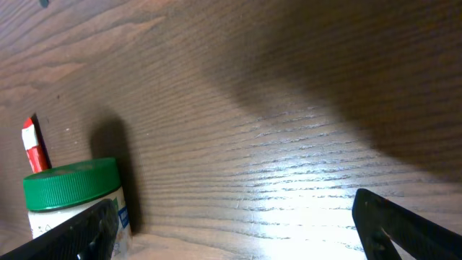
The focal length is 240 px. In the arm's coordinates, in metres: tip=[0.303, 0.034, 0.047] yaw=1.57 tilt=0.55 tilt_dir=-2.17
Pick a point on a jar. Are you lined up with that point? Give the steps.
Jar: pixel (68, 188)
Going straight down, the gripper lands at: (272, 172)
Error right in the image ~ -0.136 m
Error up in the image ~ -0.017 m
Image right, in the arm's axes = (cos(yaw), sin(yaw)) = (cos(1.57), sin(1.57)) = (0.001, 1.000)
Image up, in the arm's axes = (-sin(yaw), cos(yaw)) = (-1.000, 0.001)
Move = error right * image right + error up * image up = -0.136 * (0.001, 1.000) + (-0.017) * (-1.000, 0.001) = (0.017, -0.136) m
Goal = tip + move = (0.303, 0.034) + (0.017, -0.136) = (0.320, -0.102) m
Distance to move = sqrt(0.017**2 + (-0.136)**2) = 0.137 m
Lined up (within 0.02 m)? 0.137 >= 0.02, so no
